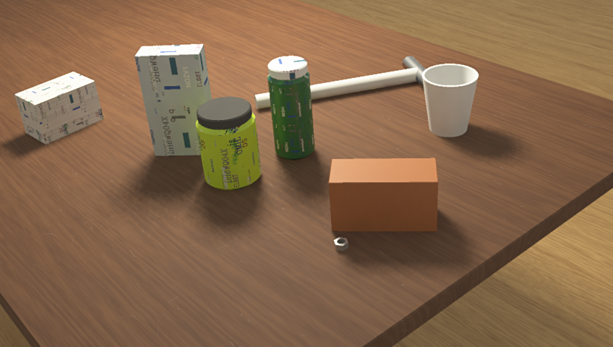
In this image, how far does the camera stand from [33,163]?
45.50 inches

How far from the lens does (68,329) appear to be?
822mm

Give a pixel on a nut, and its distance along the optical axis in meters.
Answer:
(341,243), 0.920 meters

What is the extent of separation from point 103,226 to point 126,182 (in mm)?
112

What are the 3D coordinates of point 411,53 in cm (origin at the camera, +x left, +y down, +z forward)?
(-20.6, -23.4, 142.7)

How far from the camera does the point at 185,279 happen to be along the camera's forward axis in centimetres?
88.3

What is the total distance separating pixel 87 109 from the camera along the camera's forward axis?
124.4cm

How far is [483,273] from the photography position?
34.57 inches

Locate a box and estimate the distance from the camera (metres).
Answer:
[59, 107], 1.204 metres

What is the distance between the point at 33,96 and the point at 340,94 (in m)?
0.515

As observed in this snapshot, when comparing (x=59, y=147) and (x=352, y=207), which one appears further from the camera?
(x=59, y=147)

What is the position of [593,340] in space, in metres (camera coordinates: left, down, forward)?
(-0.634, 0.370, 1.611)

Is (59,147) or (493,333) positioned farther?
(493,333)

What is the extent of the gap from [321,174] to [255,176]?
0.097 meters

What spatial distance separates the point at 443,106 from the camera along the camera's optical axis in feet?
3.614

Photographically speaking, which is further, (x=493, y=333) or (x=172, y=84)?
(x=493, y=333)

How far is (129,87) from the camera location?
1.383 meters

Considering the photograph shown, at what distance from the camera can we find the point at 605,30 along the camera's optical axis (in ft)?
10.283

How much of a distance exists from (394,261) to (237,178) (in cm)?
27.1
